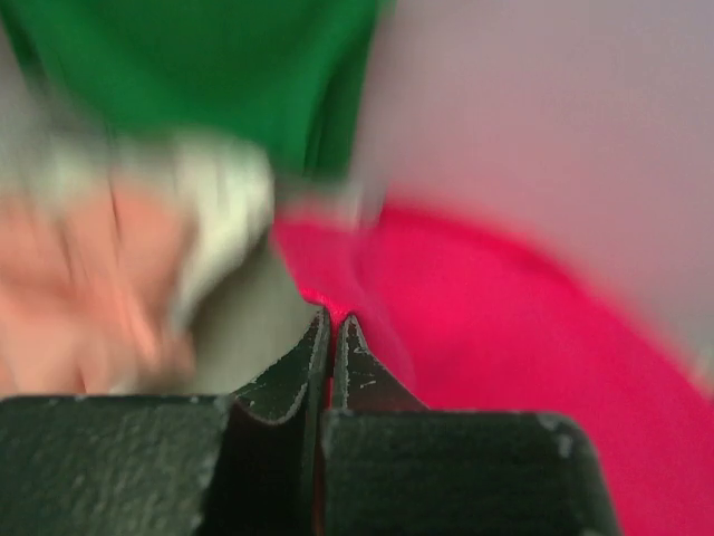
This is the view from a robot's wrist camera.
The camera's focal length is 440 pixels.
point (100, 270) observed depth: 0.391m
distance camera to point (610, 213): 0.488m
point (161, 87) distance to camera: 0.412m
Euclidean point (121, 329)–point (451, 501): 0.364m
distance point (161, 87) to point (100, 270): 0.181m
